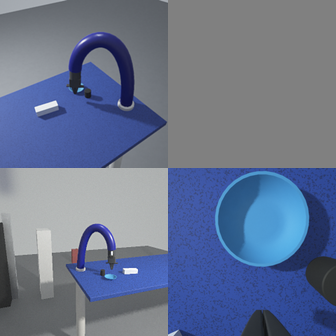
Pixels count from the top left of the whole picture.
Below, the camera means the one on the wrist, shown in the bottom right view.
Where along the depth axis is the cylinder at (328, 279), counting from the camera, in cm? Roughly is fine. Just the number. 12
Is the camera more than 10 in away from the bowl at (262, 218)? No
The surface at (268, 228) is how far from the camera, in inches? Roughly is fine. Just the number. 6
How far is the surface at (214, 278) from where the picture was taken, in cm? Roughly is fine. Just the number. 18
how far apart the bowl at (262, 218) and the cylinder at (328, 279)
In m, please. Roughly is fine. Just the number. 0.09
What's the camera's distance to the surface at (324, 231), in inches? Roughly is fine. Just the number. 6
